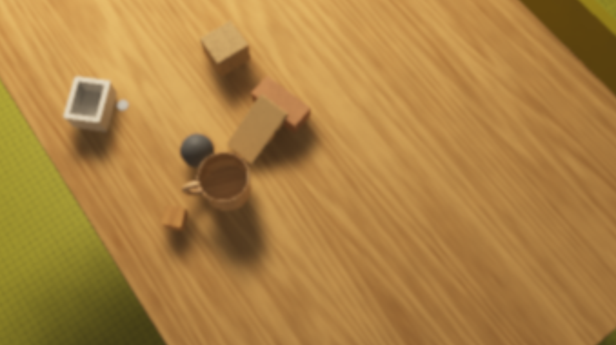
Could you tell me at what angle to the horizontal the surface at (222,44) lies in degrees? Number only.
0
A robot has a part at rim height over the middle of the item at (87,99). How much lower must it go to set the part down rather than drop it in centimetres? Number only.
3.8
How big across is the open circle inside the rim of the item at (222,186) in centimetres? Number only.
7.7
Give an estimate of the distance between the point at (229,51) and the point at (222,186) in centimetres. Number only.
22.4
